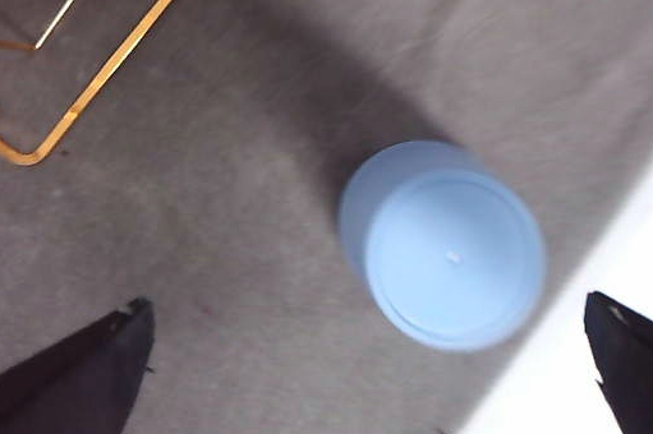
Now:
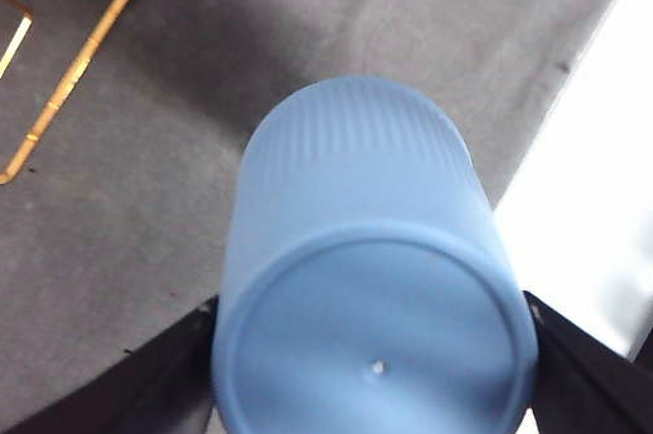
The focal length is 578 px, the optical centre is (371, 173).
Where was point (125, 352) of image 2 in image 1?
[146, 370]
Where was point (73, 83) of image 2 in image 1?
[121, 61]
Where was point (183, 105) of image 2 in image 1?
[240, 100]
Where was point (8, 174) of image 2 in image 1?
[38, 154]
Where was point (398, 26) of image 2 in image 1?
[489, 36]
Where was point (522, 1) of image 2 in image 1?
[635, 23]
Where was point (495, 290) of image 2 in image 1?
moved
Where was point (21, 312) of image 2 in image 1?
[34, 310]
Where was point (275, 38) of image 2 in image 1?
[350, 36]
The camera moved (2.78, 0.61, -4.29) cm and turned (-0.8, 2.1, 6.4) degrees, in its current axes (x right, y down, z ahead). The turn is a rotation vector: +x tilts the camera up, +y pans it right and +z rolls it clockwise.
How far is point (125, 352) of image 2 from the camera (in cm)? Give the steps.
Same point in image 1: (146, 370)
Lens distortion: small
Without the rotation = (146, 370) rotated by (0.8, -2.1, -6.4) degrees = (146, 389)
Shift in y = 389 - 352 = 37 px
Pixels from centre = 389 - 173 = 216 px
Depth = (focal length * move down - pixels from centre * move ahead) / shift = (578 * 0.61 - 216 * (-4.29)) / 37 = (352.58 - (-926.64)) / 37 = 1279.22 / 37 = 34.6 cm
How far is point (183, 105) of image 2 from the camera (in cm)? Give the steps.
Same point in image 1: (240, 100)
Lens distortion: small
Without the rotation = (240, 100) rotated by (0.8, -2.1, -6.4) degrees = (209, 108)
Shift in x = 209 - 183 = 26 px
Pixels from centre = 209 - 371 = -162 px
Depth = (focal length * move right - pixels from centre * move ahead) / shift = (578 * 2.78 - (-162) * (-4.29)) / 26 = (1606.84 - 694.98) / 26 = 911.86 / 26 = 35.1 cm
